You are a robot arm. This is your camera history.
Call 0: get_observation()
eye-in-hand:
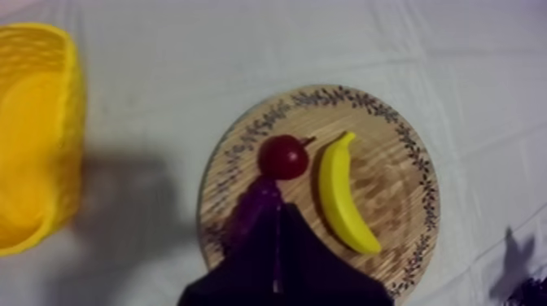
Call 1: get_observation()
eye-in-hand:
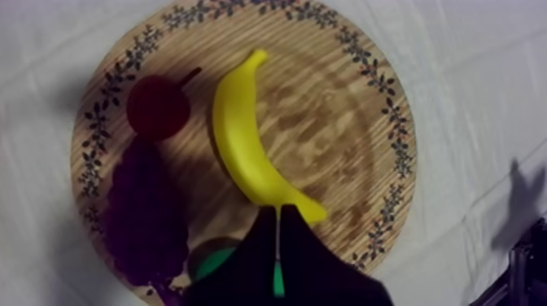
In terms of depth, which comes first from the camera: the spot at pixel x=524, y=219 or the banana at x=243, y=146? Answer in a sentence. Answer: The banana at x=243, y=146 is the nearer one.
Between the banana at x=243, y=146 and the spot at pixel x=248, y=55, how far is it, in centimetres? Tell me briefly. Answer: Roughly 8.1 cm.
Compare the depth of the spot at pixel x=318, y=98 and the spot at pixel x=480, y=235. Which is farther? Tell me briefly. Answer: the spot at pixel x=480, y=235
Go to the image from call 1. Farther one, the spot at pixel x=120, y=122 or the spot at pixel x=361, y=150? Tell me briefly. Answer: The spot at pixel x=361, y=150.
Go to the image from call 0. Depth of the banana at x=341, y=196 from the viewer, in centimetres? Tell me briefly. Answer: 35.4 cm or so.
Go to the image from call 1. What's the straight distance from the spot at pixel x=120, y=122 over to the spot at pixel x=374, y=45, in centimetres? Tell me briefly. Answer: Roughly 24.0 cm in a straight line.
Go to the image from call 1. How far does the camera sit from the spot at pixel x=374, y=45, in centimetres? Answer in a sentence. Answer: The spot at pixel x=374, y=45 sits about 27.5 cm away.
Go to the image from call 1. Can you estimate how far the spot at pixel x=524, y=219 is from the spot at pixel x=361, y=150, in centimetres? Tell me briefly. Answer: Close to 33.0 cm.
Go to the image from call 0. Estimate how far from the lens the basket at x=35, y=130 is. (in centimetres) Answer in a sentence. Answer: The basket at x=35, y=130 sits about 31.1 cm away.
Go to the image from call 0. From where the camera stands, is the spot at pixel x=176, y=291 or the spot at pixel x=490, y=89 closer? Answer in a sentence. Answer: I'd say the spot at pixel x=176, y=291.
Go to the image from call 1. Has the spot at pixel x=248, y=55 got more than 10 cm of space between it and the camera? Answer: yes
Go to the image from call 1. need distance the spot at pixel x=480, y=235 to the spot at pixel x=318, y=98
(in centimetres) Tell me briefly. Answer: Close to 28.9 cm.
